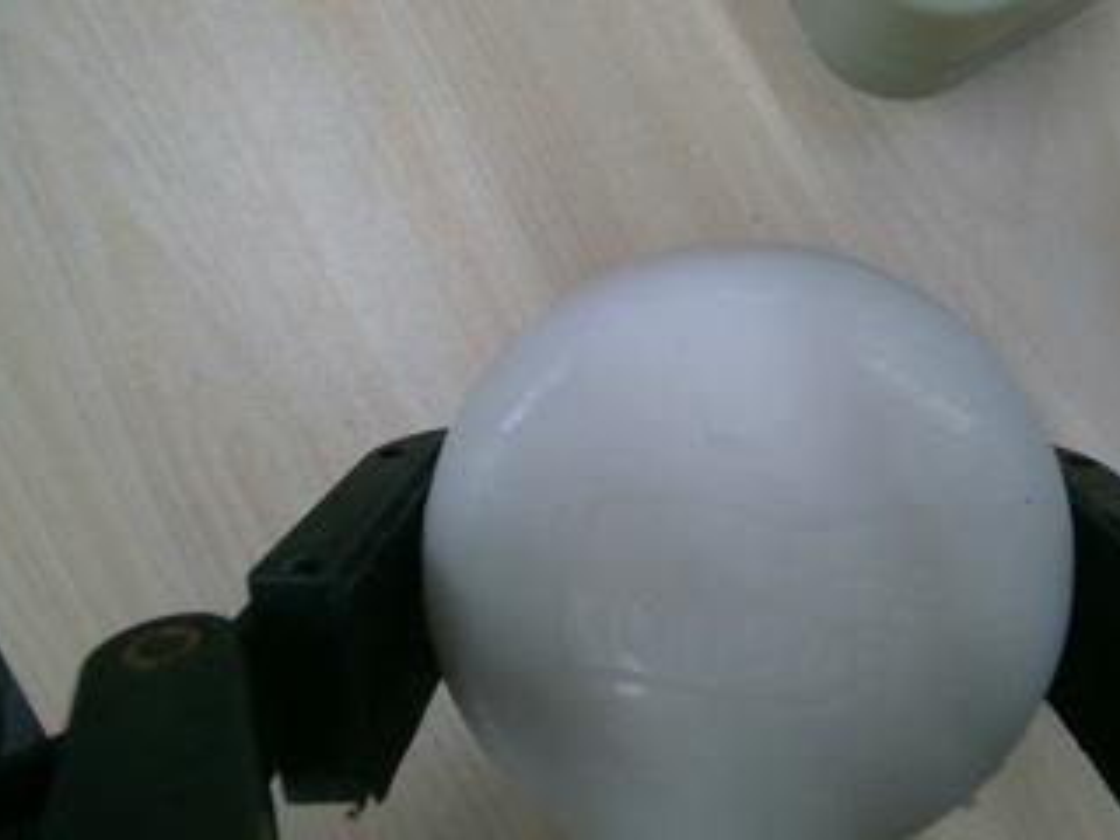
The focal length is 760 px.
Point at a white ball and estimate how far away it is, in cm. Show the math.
Location: (747, 516)
Endpoints: (428, 542), (1069, 542)
Size in pixels = 1069 - 428 = 641 px
Real size ≈ 6.1 cm
Distance = focal length × real size / size in pixels = 760 × 6.1 / 641 = 7.2 cm
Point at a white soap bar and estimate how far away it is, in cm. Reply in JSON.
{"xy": [901, 47], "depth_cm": 12.8}
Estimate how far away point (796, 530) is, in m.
0.07
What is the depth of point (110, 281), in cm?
16.0
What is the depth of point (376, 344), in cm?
15.9
